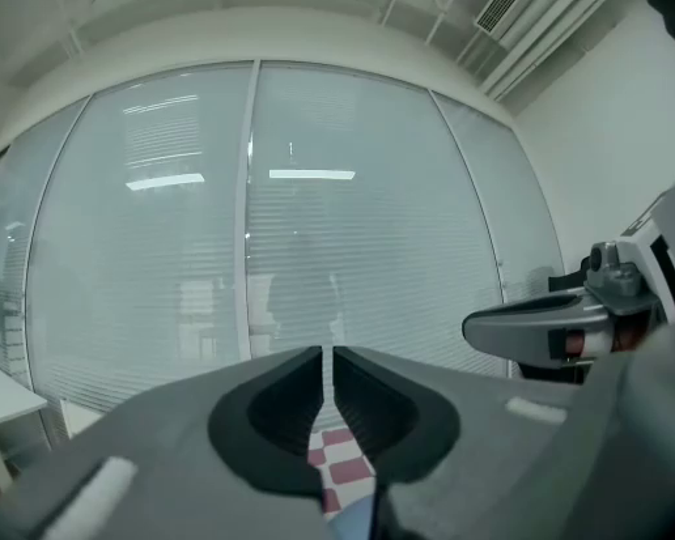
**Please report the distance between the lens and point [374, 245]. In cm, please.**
Roughly 64.5 centimeters.

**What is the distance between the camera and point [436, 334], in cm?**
Roughly 66.3 centimeters.

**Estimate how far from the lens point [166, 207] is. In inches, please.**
Roughly 18.8 inches.

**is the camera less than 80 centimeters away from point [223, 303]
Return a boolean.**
True

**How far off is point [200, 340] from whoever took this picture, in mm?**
Roughly 468 millimeters.

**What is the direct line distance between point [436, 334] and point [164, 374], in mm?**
Roughly 877 millimeters.

